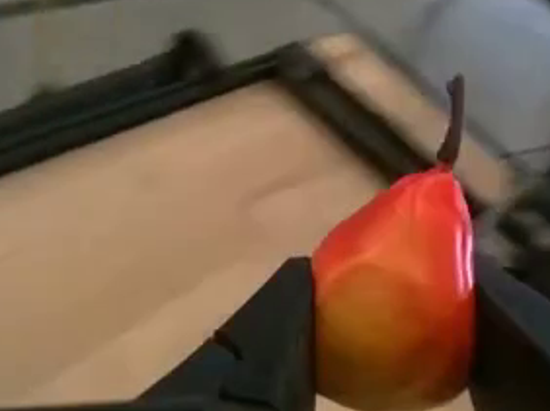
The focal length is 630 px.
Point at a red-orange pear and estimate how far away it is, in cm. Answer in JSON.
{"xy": [392, 298], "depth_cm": 8.8}
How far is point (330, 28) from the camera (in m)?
2.717
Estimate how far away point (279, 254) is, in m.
0.550
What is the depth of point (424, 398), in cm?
9.1
